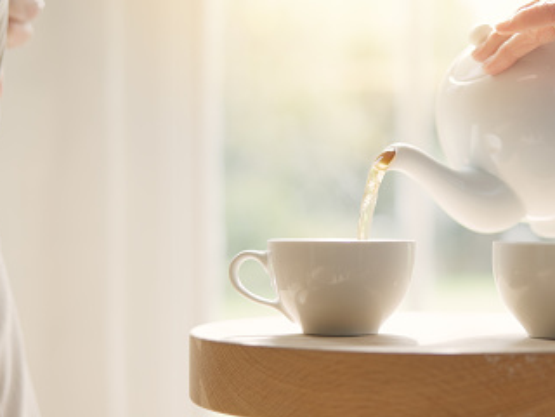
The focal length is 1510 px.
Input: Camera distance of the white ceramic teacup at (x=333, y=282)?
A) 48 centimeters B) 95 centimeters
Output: B
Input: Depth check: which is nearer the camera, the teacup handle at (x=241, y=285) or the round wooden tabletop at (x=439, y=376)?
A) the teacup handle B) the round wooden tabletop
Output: B
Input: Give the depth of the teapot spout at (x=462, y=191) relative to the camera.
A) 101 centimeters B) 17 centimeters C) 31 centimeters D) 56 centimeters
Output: A
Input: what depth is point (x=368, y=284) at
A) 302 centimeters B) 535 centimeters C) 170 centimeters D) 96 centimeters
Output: D
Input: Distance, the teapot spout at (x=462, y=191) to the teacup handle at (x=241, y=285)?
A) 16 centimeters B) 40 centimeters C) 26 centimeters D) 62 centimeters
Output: A
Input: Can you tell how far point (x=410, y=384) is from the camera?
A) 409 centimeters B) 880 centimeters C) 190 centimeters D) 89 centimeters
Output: D
